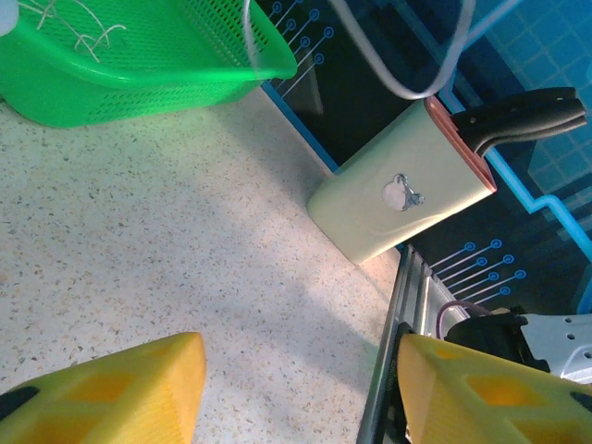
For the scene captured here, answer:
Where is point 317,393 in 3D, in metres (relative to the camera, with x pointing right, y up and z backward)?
(0.021, -0.162, -0.338)

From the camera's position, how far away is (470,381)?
6.8cm

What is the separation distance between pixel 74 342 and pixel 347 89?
21.53 inches

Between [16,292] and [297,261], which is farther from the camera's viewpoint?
[297,261]

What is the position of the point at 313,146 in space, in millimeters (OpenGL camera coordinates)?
(31, 135, -651)

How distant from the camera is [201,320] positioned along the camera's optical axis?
293mm

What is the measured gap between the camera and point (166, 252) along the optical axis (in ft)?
1.00

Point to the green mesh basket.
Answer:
[140, 83]

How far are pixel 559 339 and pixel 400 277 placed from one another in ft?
0.91

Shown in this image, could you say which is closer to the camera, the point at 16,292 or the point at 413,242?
the point at 16,292

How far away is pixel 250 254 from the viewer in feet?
1.23

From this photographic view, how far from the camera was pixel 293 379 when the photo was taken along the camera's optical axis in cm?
32.6

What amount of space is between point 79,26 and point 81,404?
0.42 meters

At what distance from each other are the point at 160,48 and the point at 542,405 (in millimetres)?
507

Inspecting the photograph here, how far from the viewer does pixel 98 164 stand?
30.3 centimetres

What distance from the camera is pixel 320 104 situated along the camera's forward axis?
0.65 m

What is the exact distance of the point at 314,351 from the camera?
36.3 centimetres

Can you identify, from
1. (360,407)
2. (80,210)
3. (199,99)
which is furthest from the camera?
(199,99)
